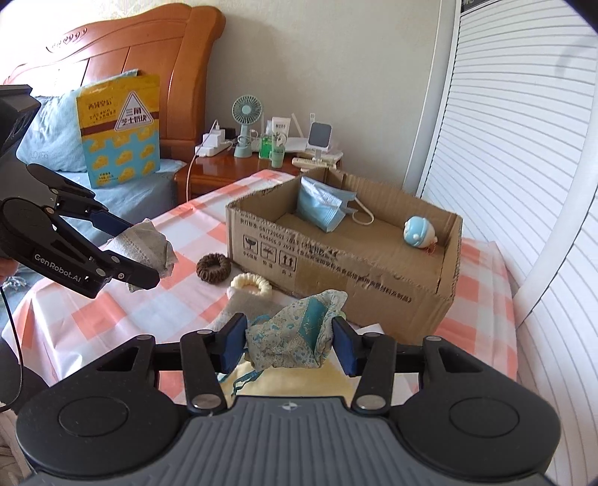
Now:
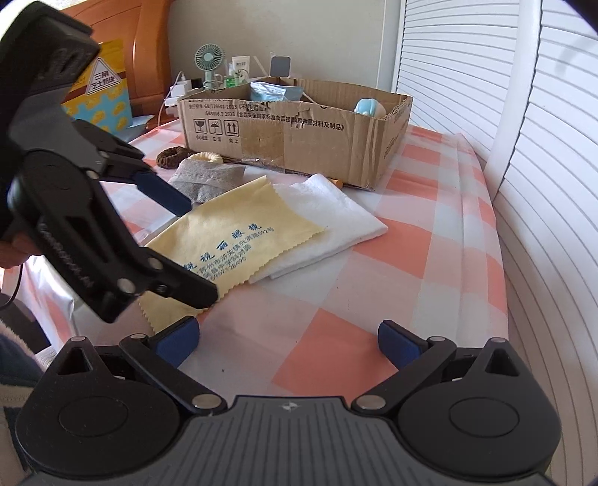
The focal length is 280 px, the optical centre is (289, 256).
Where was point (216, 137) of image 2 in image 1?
[268, 263]
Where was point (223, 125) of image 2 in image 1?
[278, 255]
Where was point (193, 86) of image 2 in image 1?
[226, 137]
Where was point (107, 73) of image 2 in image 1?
[139, 110]
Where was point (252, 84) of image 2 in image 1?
[303, 181]
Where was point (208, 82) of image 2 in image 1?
[243, 137]
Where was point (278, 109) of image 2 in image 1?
[346, 264]
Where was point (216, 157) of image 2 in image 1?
[265, 287]
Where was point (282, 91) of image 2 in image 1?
[338, 202]
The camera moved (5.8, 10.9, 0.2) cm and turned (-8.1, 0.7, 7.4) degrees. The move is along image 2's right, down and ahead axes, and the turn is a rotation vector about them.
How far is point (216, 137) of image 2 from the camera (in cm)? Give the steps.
In image 1: (268, 263)
Lens distortion: too large to triangulate
Depth ≈ 30.4 cm
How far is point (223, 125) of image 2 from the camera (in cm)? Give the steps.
In image 1: (278, 255)
Lens distortion: too large to triangulate
Depth ≈ 28.8 cm
